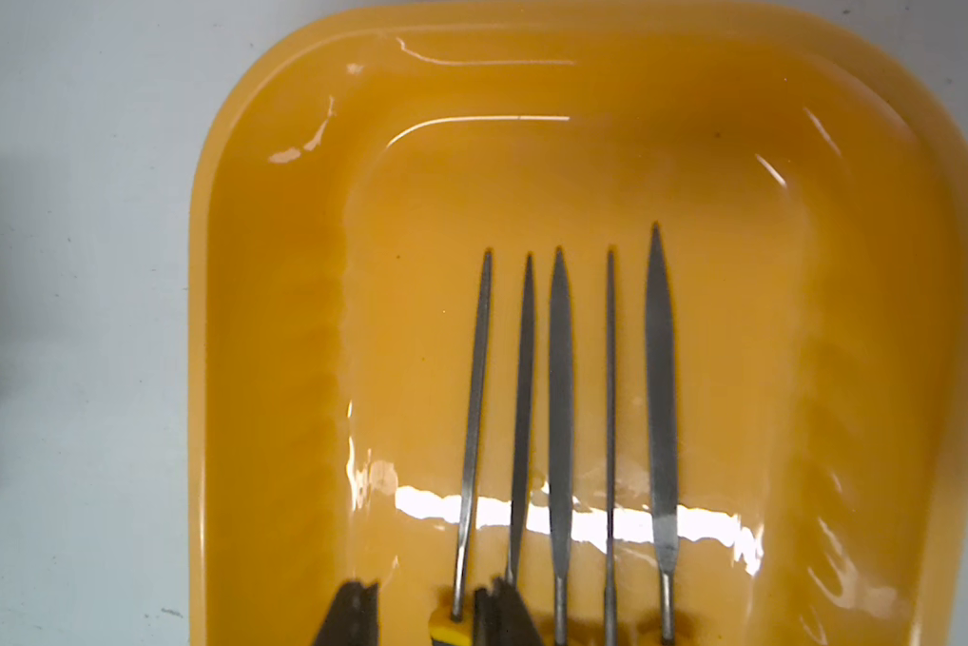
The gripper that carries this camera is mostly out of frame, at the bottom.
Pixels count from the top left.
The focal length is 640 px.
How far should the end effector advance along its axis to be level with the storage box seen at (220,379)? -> Looks like 0.076 metres.
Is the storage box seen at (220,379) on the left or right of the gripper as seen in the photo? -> Left, judging by the image.
